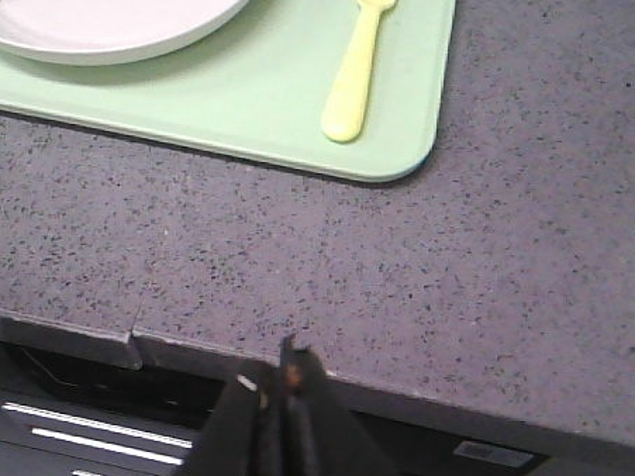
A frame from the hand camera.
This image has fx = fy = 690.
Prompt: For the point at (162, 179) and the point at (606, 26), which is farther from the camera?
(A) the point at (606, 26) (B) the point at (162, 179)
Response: A

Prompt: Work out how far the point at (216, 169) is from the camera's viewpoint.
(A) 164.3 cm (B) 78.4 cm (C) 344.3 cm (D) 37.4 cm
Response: D

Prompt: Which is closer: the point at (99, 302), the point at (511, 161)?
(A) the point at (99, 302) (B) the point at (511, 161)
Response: A

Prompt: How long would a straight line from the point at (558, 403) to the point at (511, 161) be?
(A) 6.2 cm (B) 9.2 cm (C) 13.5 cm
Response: C

